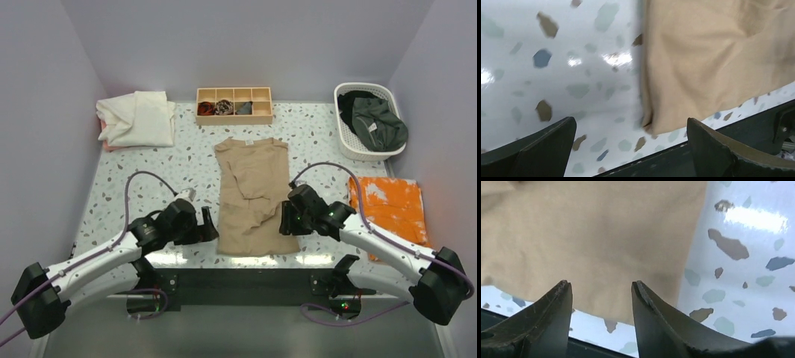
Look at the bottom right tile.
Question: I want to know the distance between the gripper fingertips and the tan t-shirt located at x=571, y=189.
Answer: 2.8 in.

